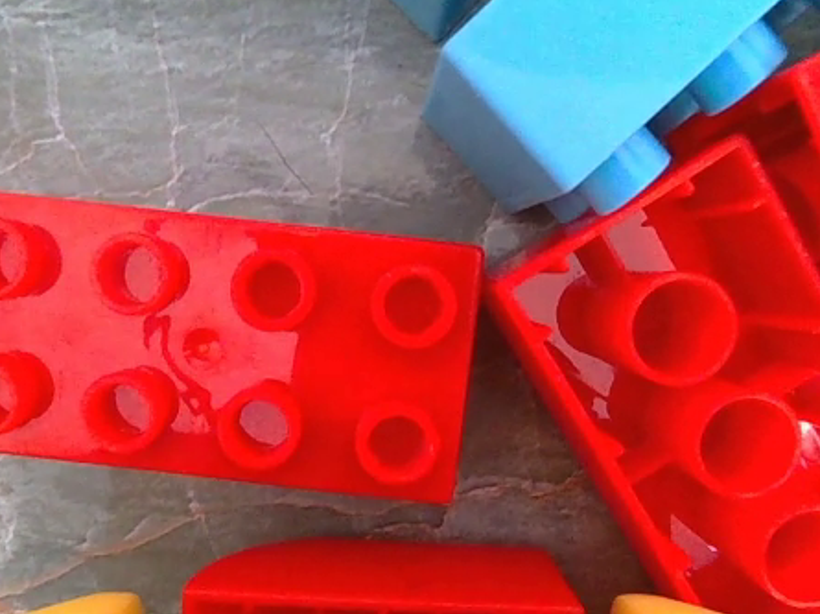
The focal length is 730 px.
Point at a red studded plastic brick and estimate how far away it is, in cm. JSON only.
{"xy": [175, 342], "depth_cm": 8.6}
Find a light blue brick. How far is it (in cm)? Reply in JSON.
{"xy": [634, 26], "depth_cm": 7.0}
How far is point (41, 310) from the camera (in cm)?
8.6
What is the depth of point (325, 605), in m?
0.083
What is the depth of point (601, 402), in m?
0.102
